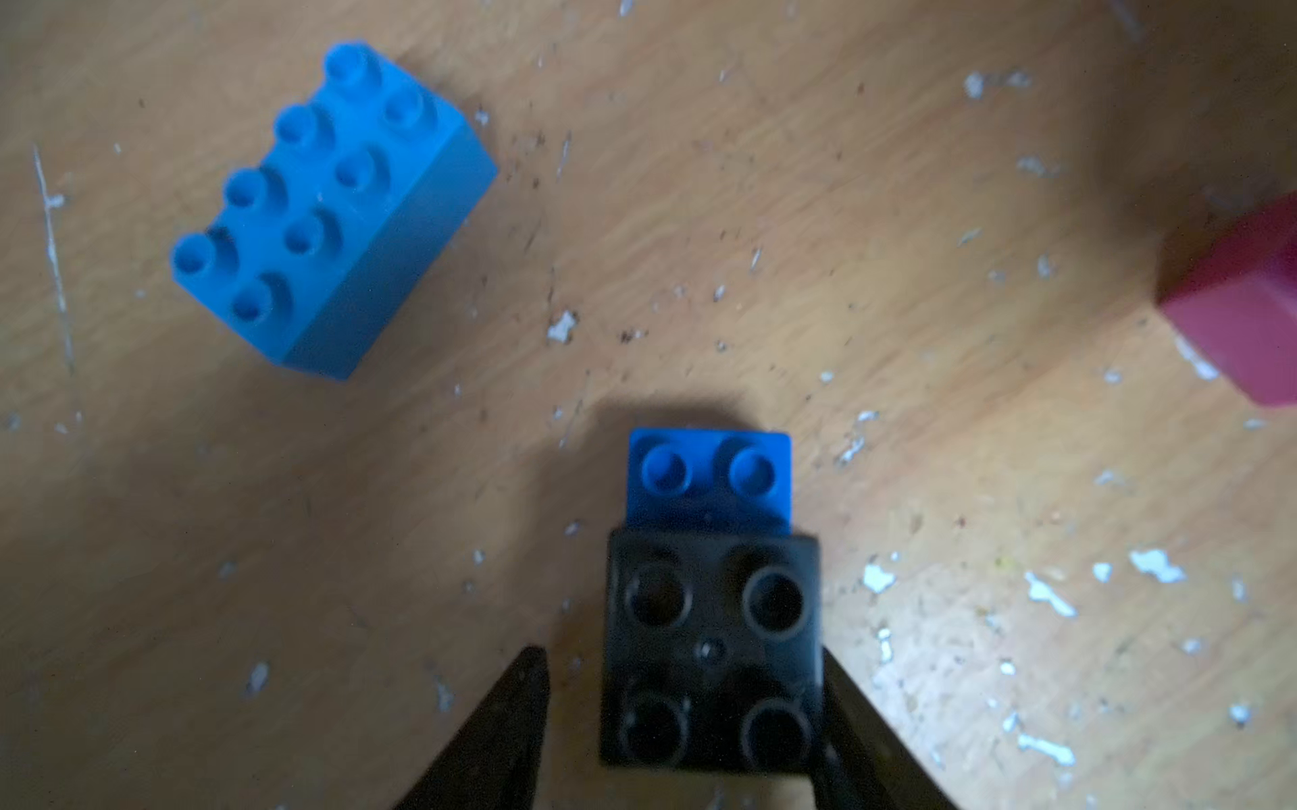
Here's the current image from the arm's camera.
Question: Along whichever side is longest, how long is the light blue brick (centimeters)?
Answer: close to 5.9 cm

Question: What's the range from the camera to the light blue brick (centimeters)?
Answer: Close to 9.1 cm.

